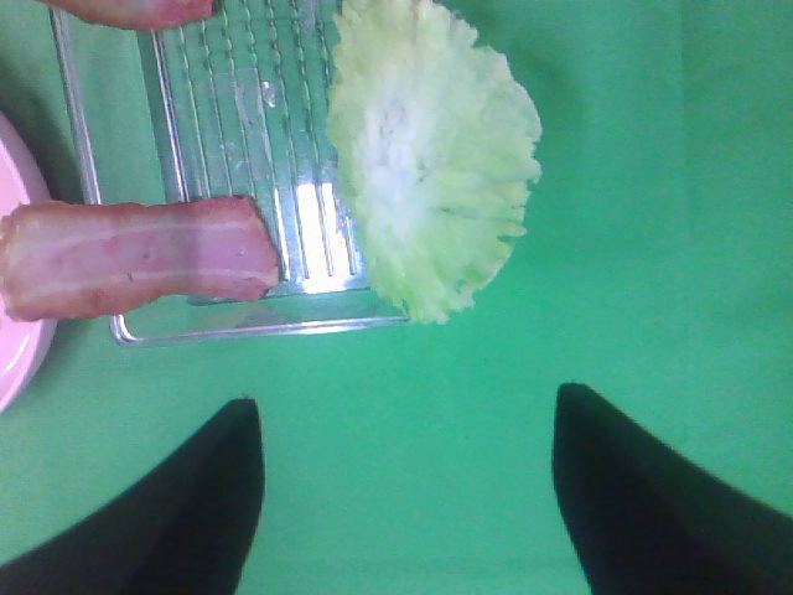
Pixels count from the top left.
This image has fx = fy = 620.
Operator: Tell me the distance from the viewpoint to the plate at pixel (26, 341). A rough figure will do.
Robot: 0.31 meters.
Operator: How far must the arm move sideways so the gripper is aligned with the slice at pixel (76, 260)? A rough figure will do.
Robot: Left by 0.12 meters.
Operator: Is the lettuce at pixel (434, 127) inside 0.05 meters of the manipulator's finger tips? Return a boolean.
Robot: False
Operator: Find the left/right offset of the plate at pixel (26, 341) relative to the tips of the gripper. A rough figure will do.
Robot: Left by 0.18 meters.
